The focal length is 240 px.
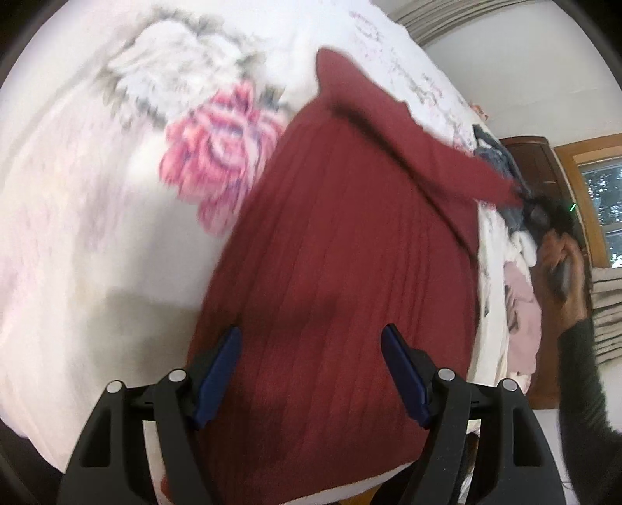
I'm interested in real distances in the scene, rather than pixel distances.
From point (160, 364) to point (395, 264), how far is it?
227 mm

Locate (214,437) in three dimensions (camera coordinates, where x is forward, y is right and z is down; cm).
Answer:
(10.8, -5.7, 10.4)

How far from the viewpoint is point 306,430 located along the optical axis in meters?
0.148

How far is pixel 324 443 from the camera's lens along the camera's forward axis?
0.509ft

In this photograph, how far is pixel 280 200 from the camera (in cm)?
16.2

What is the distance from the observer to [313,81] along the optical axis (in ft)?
0.713

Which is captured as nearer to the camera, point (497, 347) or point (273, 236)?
point (273, 236)

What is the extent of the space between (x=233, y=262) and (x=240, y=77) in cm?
16.6

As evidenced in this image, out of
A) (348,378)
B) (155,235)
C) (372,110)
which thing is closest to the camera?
(155,235)

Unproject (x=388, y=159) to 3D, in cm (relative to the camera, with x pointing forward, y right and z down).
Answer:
(27.2, 10.1, -13.4)

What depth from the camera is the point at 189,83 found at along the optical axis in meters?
0.127

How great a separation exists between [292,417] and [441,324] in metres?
0.250

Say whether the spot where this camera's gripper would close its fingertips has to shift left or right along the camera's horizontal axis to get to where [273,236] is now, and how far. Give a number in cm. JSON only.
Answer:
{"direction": "left", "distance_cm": 2.3}

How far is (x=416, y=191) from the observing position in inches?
11.99

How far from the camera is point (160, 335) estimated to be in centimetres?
10.5

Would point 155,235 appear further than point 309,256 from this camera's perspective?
No

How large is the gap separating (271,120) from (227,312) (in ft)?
0.498

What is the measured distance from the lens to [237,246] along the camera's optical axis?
139 mm

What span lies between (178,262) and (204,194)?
0.044m

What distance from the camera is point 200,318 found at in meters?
0.118

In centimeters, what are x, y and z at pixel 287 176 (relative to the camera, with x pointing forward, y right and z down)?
(16.8, -1.7, -6.5)

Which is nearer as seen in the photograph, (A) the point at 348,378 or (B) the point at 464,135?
(A) the point at 348,378

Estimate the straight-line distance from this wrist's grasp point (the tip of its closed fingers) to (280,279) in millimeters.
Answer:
39

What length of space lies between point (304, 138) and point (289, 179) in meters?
0.050

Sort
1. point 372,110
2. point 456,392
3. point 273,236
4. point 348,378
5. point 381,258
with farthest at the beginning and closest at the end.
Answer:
point 372,110 > point 381,258 > point 348,378 > point 273,236 > point 456,392

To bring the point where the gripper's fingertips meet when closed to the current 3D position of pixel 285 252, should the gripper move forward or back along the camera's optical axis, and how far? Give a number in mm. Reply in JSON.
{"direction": "forward", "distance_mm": 29}

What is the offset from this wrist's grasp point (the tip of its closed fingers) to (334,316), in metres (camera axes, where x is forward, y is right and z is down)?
(0.050, 0.019, 0.005)
